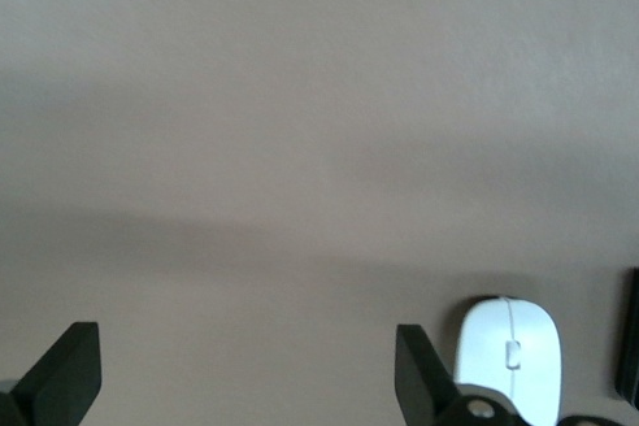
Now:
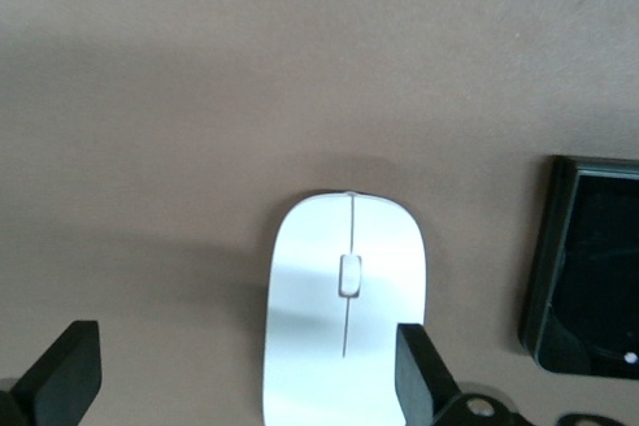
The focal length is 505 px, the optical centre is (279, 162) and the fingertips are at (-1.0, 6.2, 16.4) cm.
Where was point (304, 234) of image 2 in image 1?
[481, 328]
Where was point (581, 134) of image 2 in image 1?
out of view
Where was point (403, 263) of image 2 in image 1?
[545, 345]
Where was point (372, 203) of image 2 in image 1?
[521, 306]
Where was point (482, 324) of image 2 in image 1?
[590, 381]
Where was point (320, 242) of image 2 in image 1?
[491, 333]
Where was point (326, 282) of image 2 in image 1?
[497, 359]
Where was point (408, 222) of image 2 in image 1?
[546, 318]
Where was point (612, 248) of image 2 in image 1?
out of view
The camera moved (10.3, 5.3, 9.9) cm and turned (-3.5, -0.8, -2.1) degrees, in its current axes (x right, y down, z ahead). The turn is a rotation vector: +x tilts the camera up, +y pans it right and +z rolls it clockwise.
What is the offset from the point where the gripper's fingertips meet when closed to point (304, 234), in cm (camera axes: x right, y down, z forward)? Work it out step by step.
Same point in image 1: (481, 328)
Lens distortion: small
With the camera's turn undone = (481, 328) rotated by (3.5, 0.8, 2.1) degrees = (480, 303)
Parallax in x = 480 - 304 = 176 px
Pixels from centre = 480 - 279 = 201 px
Depth = (focal length · move right - pixels from centre · move ahead) / parallax = (505 · 10.3 - 201 · 9.9) / 176 = (5201.5 - 1989.9) / 176 = 3211.6 / 176 = 18.2 cm
Right of the camera = (x - centre x) · depth / focal length = (304 - 279) · 18.2 / 505 = 0.9 cm
Down from the camera = (y - centre y) · depth / focal length = (234 - 162) · 18.2 / 505 = 2.6 cm
Offset = (right, down, depth) - fingertips = (0.9, 2.6, 18.2) - (-1.0, 6.2, 16.4) = (1.9, -3.6, 1.8) cm
Between the fingers? no
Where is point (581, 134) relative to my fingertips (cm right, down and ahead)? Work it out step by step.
Same point in image 1: out of view, so can't triangulate
Depth ≈ 18.3 cm
Right of the camera ≈ 11.1 cm
Down from the camera ≈ -1.0 cm
Offset = (right, down, depth) - fingertips = (11.1, -1.0, 18.3) - (-1.0, 6.2, 16.4) = (12.1, -7.2, 1.9) cm
Between the fingers? no
